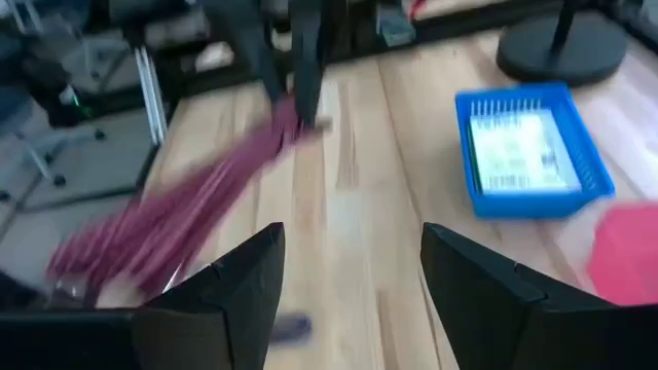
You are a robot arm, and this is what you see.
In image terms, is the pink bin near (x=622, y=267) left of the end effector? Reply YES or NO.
NO
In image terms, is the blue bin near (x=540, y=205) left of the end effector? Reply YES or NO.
NO
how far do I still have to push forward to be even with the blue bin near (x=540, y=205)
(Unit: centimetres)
18.4 centimetres
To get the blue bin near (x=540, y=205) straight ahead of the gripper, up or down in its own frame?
down
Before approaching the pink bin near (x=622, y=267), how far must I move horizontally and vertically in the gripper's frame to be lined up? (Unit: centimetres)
right by 20.0 centimetres / down by 8.4 centimetres
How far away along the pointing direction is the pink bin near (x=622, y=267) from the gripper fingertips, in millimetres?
105 millimetres
